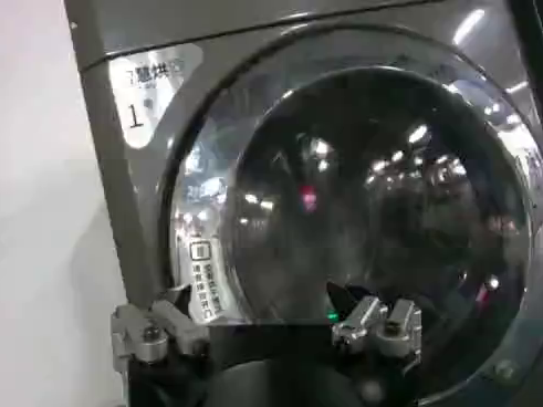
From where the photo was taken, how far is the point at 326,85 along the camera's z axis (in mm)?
499

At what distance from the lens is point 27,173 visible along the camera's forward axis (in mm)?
1047

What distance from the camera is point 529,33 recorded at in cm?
60.6

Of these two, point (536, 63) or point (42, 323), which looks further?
point (42, 323)

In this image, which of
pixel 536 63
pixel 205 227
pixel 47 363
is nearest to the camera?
pixel 205 227

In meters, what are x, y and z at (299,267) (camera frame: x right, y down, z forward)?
(0.037, 0.089, 0.511)

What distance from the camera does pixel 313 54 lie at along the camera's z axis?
49.4cm

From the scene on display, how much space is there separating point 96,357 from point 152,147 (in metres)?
0.860

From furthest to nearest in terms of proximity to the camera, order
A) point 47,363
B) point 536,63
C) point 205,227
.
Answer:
point 47,363
point 536,63
point 205,227

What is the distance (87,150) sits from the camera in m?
1.087

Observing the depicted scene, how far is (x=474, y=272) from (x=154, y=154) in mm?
482

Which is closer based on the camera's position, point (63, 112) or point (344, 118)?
point (344, 118)

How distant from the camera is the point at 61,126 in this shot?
1079mm

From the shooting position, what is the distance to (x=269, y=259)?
0.495 m

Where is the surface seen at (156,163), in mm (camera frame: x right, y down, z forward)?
(-144, -50, 446)

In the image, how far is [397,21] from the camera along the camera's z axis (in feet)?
1.726

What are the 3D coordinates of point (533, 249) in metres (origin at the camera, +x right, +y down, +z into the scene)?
(0.363, 0.064, 0.529)

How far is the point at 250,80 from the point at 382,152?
0.217 metres

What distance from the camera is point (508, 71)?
57.8 centimetres

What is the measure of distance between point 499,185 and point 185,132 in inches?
17.48

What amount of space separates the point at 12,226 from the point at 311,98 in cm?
99.5

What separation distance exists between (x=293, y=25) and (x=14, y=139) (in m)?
0.985

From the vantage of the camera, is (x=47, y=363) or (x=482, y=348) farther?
(x=47, y=363)
